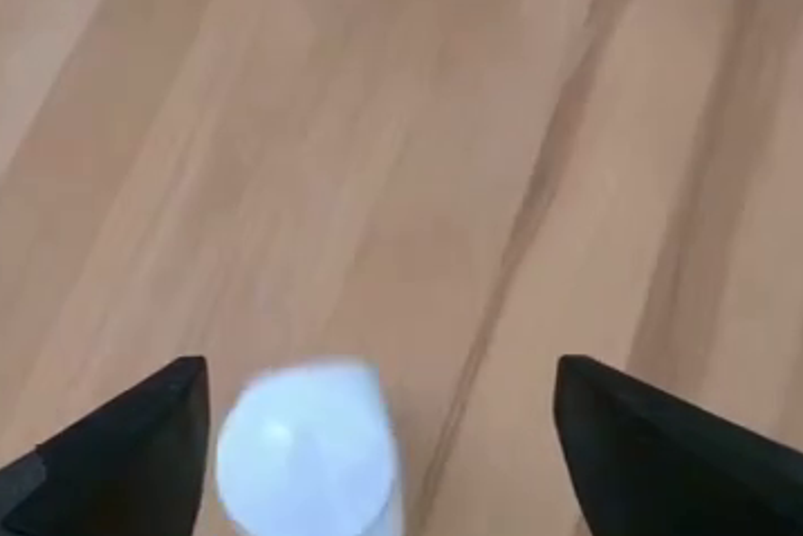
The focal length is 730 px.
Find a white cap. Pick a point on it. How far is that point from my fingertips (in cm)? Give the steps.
Where the fingertips would meet: at (380, 390), depth ≈ 11.0 cm
White cap: at (310, 494), depth ≈ 15.0 cm
Forward = object depth - fingertip depth = 15.0 - 11.0 = 4.0 cm
Right of the fingertips ≈ -1.1 cm
Down from the fingertips ≈ 2.9 cm
Total distance = sqrt(forward^2 + right^2 + down^2) = sqrt(4.0^2 + (-1.1)^2 + 2.9^2) = 5.1 cm
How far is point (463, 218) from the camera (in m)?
0.250
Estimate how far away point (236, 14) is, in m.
0.285
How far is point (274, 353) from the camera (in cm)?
24.4
